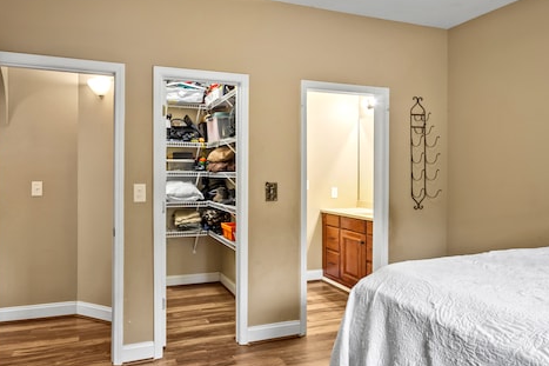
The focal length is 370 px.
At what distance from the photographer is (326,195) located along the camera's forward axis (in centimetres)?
483

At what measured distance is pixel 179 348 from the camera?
2.75 m

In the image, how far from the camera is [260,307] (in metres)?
2.96

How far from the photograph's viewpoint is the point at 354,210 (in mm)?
4662

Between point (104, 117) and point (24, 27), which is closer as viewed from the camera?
point (24, 27)

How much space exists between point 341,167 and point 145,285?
3071 millimetres

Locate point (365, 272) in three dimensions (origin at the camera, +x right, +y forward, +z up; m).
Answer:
(0.92, 4.01, -0.92)

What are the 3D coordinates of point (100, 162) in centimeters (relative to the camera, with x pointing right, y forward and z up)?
(-158, 324, 18)

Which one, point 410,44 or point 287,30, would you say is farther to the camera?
point 410,44

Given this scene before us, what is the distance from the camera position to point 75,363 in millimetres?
2470

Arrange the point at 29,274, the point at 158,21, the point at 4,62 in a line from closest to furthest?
the point at 4,62 → the point at 158,21 → the point at 29,274

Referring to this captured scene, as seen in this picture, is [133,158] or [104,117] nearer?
[133,158]

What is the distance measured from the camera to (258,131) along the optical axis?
115 inches

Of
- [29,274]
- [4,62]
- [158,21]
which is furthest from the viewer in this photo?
[29,274]

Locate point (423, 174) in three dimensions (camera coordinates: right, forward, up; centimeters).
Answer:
(137, 366, 8)

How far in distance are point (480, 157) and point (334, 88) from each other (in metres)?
1.42

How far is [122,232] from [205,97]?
195cm

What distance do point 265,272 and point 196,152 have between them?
5.81ft

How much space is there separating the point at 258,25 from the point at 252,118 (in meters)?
0.73

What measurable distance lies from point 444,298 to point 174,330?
226 cm

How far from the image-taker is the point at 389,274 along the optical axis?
1822 mm

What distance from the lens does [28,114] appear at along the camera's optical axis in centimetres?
309

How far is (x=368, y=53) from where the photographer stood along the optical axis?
11.0ft
